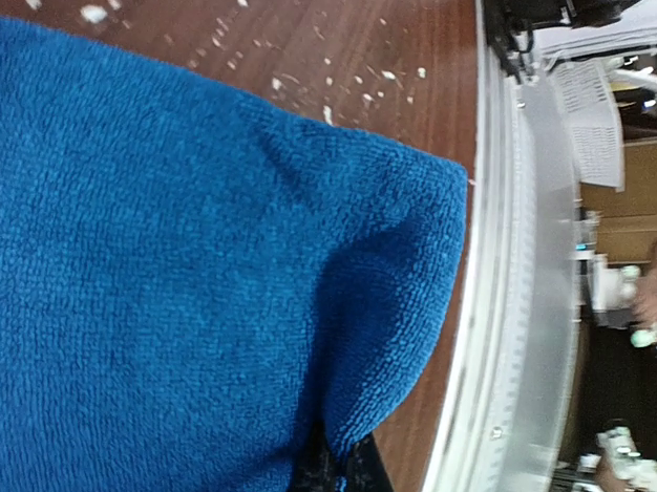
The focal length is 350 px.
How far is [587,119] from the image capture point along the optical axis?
1.750ft

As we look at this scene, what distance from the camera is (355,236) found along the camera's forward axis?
0.087 meters

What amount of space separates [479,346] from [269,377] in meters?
0.151

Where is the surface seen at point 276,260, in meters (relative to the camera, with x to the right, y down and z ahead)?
(-0.012, 0.003, 0.080)

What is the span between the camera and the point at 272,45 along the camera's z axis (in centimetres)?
9.4

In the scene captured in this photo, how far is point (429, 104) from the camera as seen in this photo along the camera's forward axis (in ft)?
0.521

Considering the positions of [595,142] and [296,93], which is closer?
[296,93]

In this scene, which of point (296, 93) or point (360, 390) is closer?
point (360, 390)

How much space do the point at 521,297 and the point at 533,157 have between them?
6.20 inches

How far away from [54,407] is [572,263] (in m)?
0.629

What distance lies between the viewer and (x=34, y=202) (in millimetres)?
45

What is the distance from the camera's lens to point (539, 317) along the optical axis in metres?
0.295

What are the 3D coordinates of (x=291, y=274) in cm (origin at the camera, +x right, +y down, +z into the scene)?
(-0.9, 0.7, 8.2)

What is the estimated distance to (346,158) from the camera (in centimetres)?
8.1

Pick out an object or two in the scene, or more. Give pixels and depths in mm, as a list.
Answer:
- blue towel (181, 266): 65 mm

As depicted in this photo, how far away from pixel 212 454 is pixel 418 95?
0.523ft

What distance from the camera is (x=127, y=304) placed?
57 mm

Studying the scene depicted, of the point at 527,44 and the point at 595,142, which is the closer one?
the point at 527,44
